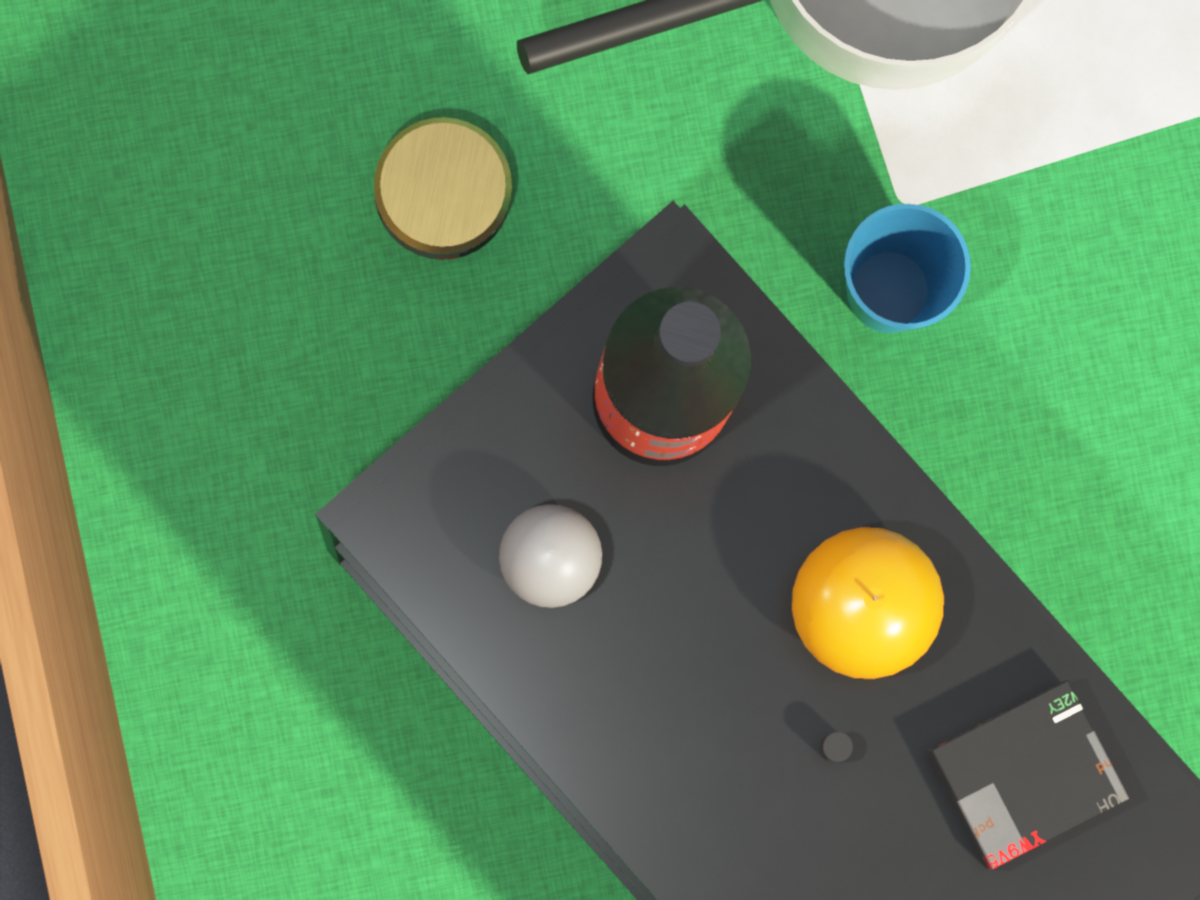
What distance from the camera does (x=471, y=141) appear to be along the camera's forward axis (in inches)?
108.22

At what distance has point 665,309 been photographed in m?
2.28

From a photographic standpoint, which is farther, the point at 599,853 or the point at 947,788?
the point at 599,853

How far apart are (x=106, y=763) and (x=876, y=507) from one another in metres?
0.46

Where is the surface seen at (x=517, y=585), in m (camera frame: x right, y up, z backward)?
(-0.045, -0.074, -2.441)

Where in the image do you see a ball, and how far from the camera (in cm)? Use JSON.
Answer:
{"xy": [550, 555], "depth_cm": 242.8}

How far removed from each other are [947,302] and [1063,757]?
13.97 inches

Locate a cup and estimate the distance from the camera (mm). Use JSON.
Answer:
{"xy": [905, 268], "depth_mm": 2782}

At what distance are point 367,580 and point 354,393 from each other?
19.1 centimetres

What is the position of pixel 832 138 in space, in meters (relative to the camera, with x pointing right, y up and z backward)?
(0.146, 0.195, -2.793)

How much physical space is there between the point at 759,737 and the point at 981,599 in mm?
147

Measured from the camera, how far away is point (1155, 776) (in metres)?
2.48

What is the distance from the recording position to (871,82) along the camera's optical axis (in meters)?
2.78

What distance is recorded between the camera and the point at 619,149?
2787mm

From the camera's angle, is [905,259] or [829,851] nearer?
[829,851]

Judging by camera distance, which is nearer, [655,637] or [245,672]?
[655,637]

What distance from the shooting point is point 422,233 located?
2742 mm

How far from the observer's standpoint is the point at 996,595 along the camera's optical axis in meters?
2.49

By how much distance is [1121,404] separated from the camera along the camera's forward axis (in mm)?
2783
